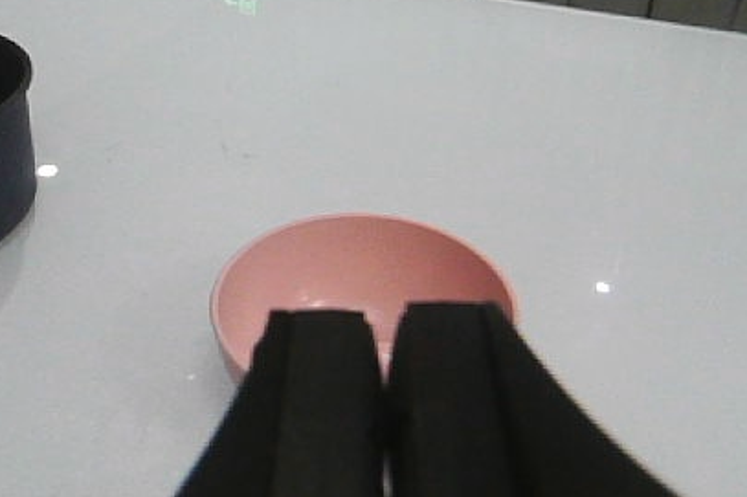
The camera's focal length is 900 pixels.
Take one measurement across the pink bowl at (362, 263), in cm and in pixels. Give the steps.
Physical size: about 13.5 cm
Edge pixels: (212, 302), (505, 280)
Apparent size = sqrt((505 - 212)^2 + (302 - 280)^2) = 294 px
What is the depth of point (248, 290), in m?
0.436
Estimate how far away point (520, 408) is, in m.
0.087
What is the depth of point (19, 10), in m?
0.827
